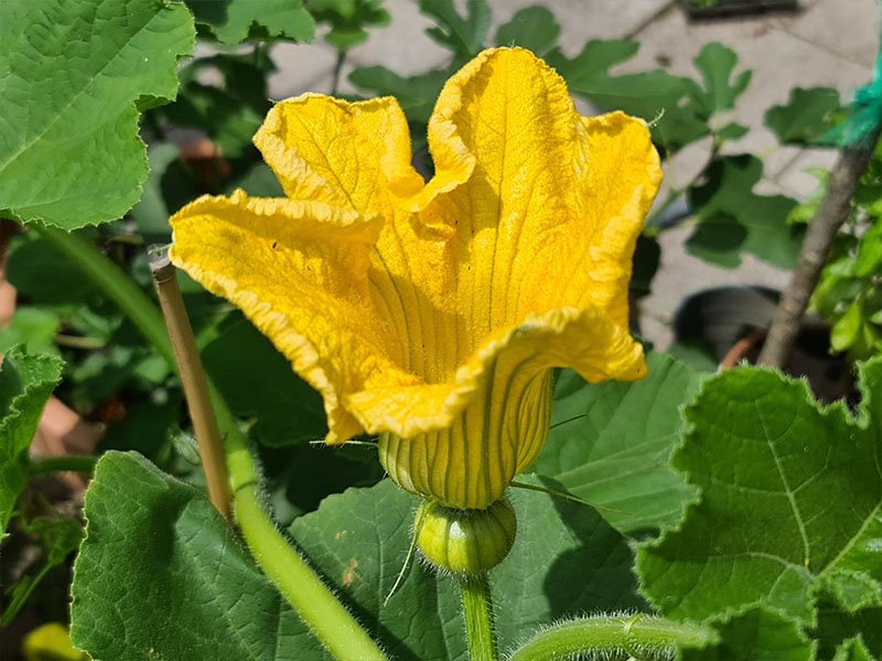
Wider than 2.5in? I mean the pumpkin flower seen at [439, 267]. Answer in JSON. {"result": true}
What's the depth to the pumpkin flower seen at [439, 267] (inches)? Answer in JSON. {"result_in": 20}
What's the length of the vector from the immature pumpkin fruit seen at [465, 535] to the bamboo stake seen at [192, 381] (inches)? Answer in JSON. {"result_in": 4}
Tell me the distance from the viewpoint to the bamboo stake. In inches, please. Answer in JSON. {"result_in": 22}
